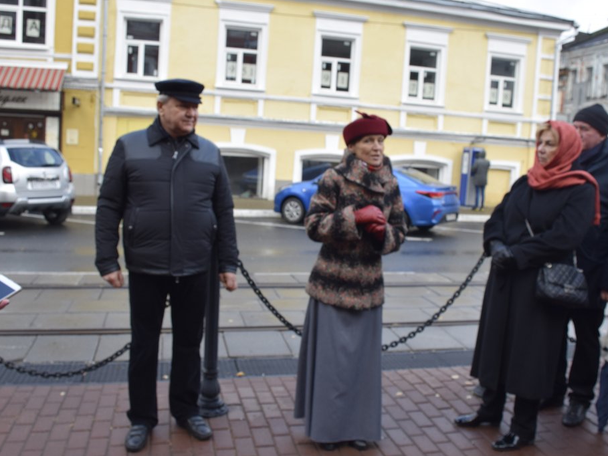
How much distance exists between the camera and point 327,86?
21465mm

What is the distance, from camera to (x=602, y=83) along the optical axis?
129ft

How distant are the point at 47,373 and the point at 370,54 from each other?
18300 mm

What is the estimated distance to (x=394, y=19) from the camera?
2148 cm

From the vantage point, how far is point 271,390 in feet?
16.0

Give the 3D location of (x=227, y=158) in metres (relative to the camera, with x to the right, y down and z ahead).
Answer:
(-2.37, -2.18, 21.32)

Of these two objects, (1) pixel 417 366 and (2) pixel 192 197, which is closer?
(2) pixel 192 197

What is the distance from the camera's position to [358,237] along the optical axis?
3741 mm

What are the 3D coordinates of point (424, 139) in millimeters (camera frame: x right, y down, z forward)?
(3949, -2907, 22204)

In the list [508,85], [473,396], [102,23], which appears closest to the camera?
[473,396]

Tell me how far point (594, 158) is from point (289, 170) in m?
17.2

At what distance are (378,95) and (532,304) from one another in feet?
60.4

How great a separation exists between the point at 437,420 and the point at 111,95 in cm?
1756

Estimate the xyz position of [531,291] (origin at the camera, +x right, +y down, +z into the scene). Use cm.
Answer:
(132, 37, 392)

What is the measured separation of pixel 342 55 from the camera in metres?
21.5

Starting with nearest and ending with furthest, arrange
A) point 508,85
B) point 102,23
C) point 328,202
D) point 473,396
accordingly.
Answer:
point 328,202 < point 473,396 < point 102,23 < point 508,85

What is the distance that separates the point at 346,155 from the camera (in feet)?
12.9

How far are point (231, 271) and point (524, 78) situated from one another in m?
21.2

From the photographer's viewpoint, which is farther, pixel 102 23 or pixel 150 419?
pixel 102 23

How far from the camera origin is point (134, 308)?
3.94 meters

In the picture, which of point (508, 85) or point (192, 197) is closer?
point (192, 197)

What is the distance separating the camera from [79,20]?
64.6ft

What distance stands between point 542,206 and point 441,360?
2.22 metres
